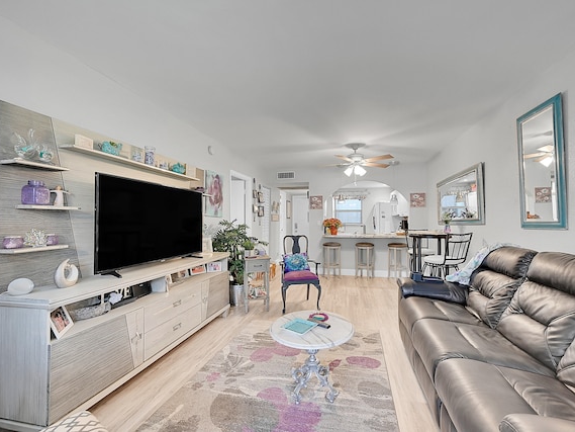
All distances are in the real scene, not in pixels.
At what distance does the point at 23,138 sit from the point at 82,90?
68 cm

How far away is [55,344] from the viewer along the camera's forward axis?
1.65 m

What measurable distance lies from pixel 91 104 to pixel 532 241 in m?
4.08

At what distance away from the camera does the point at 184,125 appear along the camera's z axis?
370cm

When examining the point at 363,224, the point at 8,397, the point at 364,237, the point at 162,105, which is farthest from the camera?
the point at 363,224

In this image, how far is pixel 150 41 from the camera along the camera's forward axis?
205cm

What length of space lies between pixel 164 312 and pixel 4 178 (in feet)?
4.72

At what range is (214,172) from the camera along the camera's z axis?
4433mm

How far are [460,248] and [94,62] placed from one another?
4.91 meters

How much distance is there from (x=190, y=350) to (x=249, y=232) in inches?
127

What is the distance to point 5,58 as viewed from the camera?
73.5 inches

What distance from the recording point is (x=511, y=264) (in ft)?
7.02

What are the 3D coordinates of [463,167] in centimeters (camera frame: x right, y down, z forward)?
(262, -72, 407)

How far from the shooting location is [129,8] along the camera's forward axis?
1.73 m

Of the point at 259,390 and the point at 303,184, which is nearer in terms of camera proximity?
the point at 259,390

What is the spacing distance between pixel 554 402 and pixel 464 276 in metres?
1.68

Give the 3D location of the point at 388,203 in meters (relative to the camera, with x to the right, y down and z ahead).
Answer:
(3.07, -0.37, 8.37)

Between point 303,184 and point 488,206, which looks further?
point 303,184

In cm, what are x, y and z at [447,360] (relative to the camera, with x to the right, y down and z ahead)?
(88, 79, 150)

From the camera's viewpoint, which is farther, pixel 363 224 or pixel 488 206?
pixel 363 224

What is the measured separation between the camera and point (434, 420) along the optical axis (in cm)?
169

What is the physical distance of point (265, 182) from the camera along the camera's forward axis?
22.2ft

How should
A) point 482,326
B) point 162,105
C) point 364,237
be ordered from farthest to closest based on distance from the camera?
point 364,237 > point 162,105 > point 482,326
